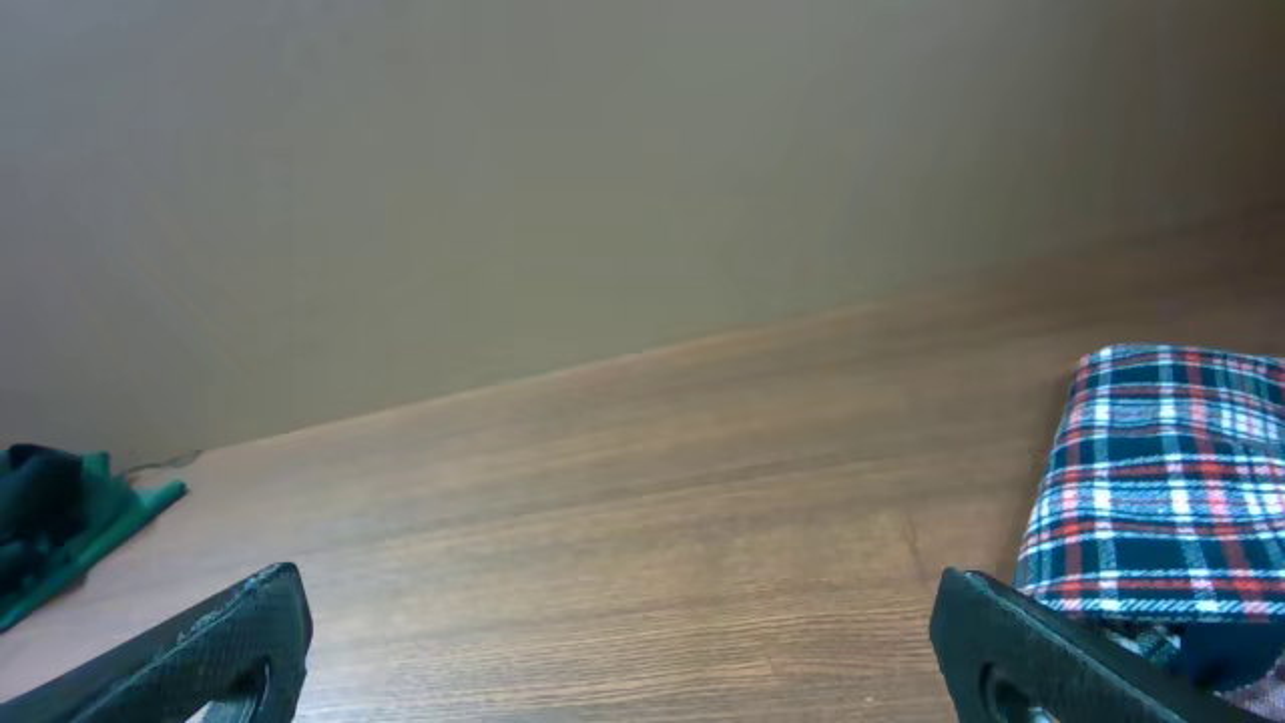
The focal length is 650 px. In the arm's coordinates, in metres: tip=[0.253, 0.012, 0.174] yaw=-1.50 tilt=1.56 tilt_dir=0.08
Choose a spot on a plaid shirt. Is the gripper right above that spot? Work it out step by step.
Plaid shirt: at (1153, 545)
Where the gripper would land: below the image
Error right in the image ≈ 0.165 m
Error up in the image ≈ 0.129 m
Image right, in the arm's axes = (cos(yaw), sin(yaw)) = (cos(-1.50), sin(-1.50)) = (0.071, -0.997)
Image up, in the arm's axes = (-sin(yaw), cos(yaw)) = (0.997, 0.071)
Move = error right × image right + error up × image up = 0.165 × (0.071, -0.997) + 0.129 × (0.997, 0.071) = (0.140, -0.155) m
Goal = tip + move = (0.253, 0.012) + (0.140, -0.155) = (0.393, -0.143) m
Length of the move = √(0.140² + (-0.155)²) = 0.209 m
Lined up (within 0.02 m)? 0.209 ≥ 0.02, so no
